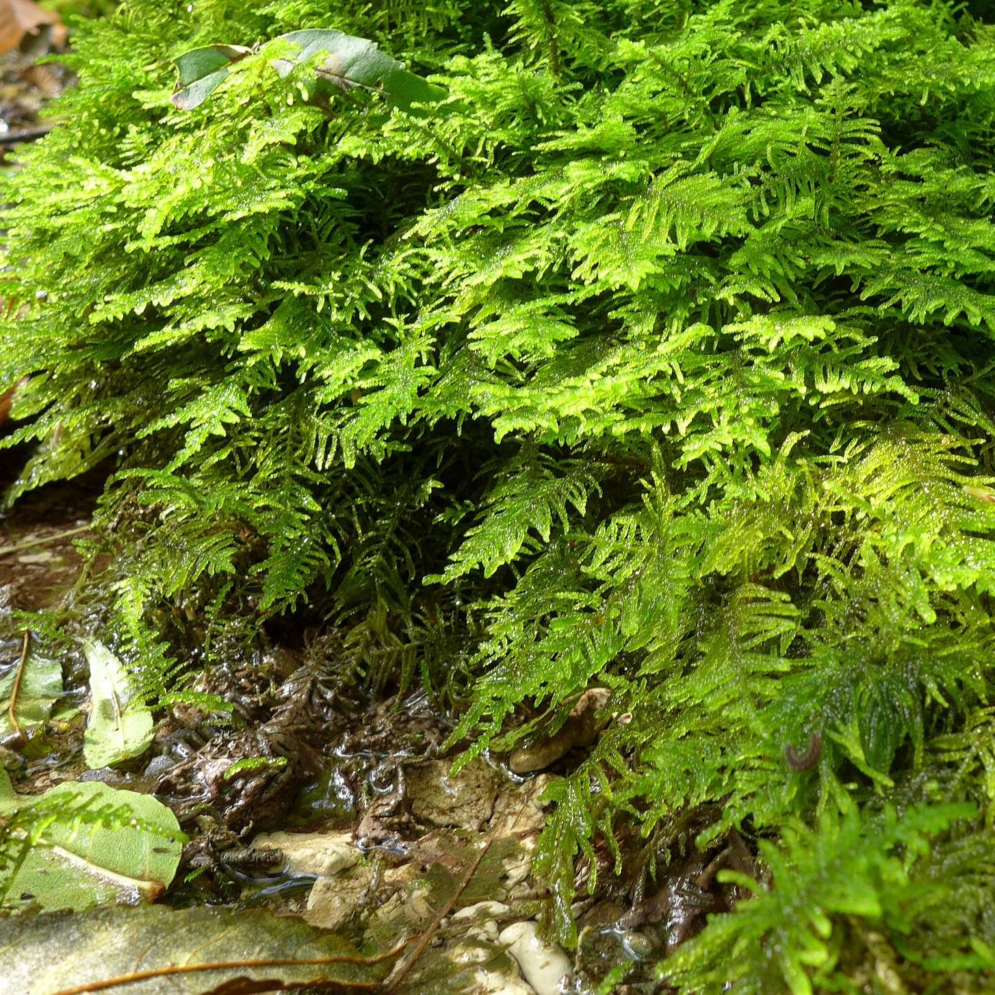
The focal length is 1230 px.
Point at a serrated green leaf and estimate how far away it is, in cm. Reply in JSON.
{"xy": [94, 848], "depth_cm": 17.9}
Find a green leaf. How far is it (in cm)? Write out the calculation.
Position in the image: (328, 68)
Opposite edges: (176, 65), (443, 90)
Size in the image = √((443 − 176)² + (90 − 65)²) = 268 px
True size ≈ 4.9 cm
Depth = focal length × true size / size in the image = 1230 × 4.9 / 268 = 22.5 cm
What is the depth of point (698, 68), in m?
0.212
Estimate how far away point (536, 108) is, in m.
0.220
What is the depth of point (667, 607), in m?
0.191
